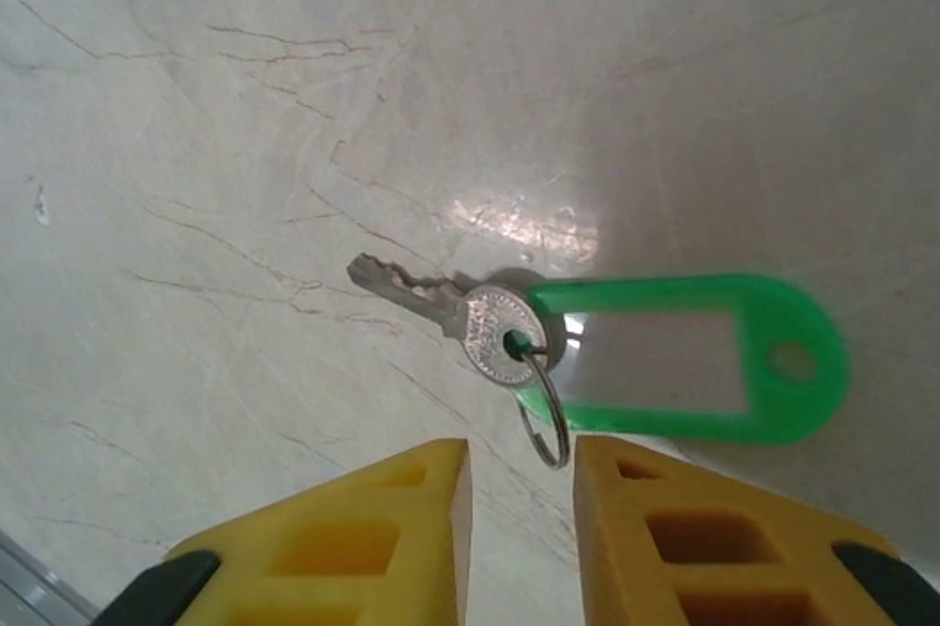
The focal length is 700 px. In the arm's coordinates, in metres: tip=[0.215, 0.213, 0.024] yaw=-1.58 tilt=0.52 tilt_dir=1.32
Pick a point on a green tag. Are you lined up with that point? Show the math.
Green tag: pixel (696, 357)
Where the gripper would land: (567, 417)
Gap right in the image ≈ 0.018 m
Gap up in the image ≈ 0.015 m
Image right, in the arm's axes = (cos(yaw), sin(yaw)) = (cos(-1.58), sin(-1.58)) = (-0.009, -1.000)
Image up, in the arm's axes = (-sin(yaw), cos(yaw)) = (1.000, -0.009)
Move = gap right × image right + gap up × image up = 0.018 × (-0.009, -1.000) + 0.015 × (1.000, -0.009) = (0.015, -0.018) m
Goal = tip + move = (0.215, 0.213) + (0.015, -0.018) = (0.230, 0.195) m
Length of the move = √(0.015² + (-0.018)²) = 0.023 m
Lined up (within 0.02 m)? 0.023 ≥ 0.02, so no
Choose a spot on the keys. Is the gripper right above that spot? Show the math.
Keys: pixel (455, 305)
Where the gripper would land: (567, 417)
Gap right in the image ≈ -0.019 m
Gap up in the image ≈ 0.015 m
Image right, in the arm's axes = (cos(yaw), sin(yaw)) = (cos(-1.58), sin(-1.58)) = (-0.009, -1.000)
Image up, in the arm's axes = (-sin(yaw), cos(yaw)) = (1.000, -0.009)
Move = gap right × image right + gap up × image up = -0.019 × (-0.009, -1.000) + 0.015 × (1.000, -0.009) = (0.015, 0.019) m
Goal = tip + move = (0.215, 0.213) + (0.015, 0.019) = (0.230, 0.232) m
Length of the move = √(0.015² + 0.019²) = 0.024 m
Lined up (within 0.02 m)? 0.024 ≥ 0.02, so no
